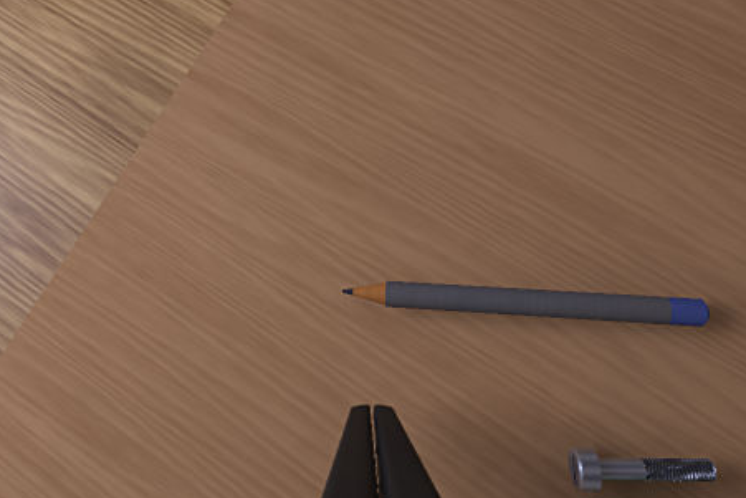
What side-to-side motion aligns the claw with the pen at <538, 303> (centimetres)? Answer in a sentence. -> Measured sideways from the fingers, the position of the pen at <538, 303> is 4.8 cm right.
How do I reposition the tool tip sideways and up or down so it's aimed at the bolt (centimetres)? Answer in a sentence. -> The sideways and vertical offset from the gripper's axis to the bolt is 7.1 cm right and 1.3 cm down.
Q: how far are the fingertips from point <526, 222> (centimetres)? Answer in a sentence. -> Measured from the fingertips, point <526, 222> is 7.4 cm away.
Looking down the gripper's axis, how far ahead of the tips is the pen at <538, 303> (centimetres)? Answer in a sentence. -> The remaining forward travel before the fingers are even with the pen at <538, 303> is 2.1 cm.
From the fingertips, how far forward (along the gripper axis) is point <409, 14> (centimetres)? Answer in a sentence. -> Only counting the approach direction, point <409, 14> is forward of the fingertip plane by 7.9 cm.
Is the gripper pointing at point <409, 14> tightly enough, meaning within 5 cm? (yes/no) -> no
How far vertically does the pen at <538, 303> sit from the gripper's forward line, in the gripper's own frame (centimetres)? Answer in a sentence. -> To line the gripper up with the pen at <538, 303> in its own frame, it must move 2.3 cm up.
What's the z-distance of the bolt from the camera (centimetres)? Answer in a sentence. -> The range from the camera to the bolt is 16.2 cm.
